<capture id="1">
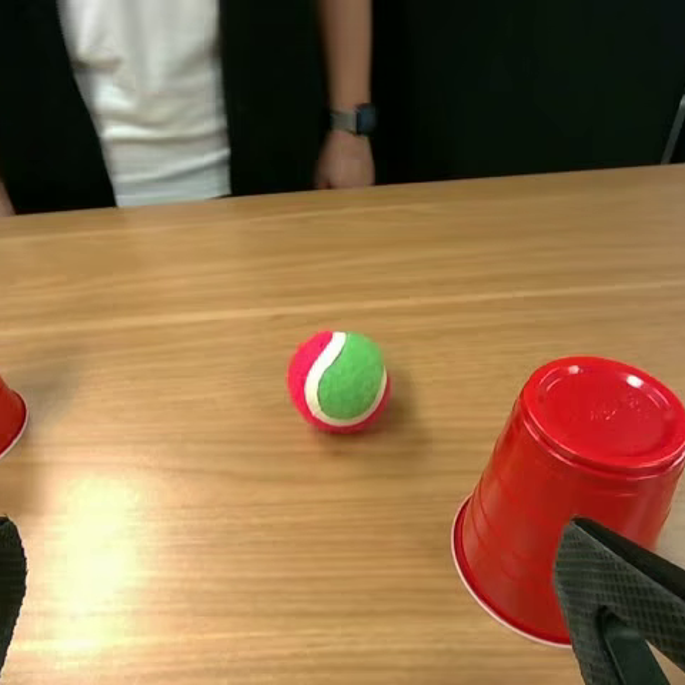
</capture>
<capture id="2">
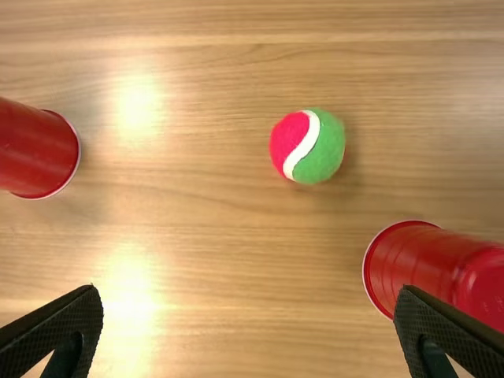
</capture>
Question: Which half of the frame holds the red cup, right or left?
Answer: left

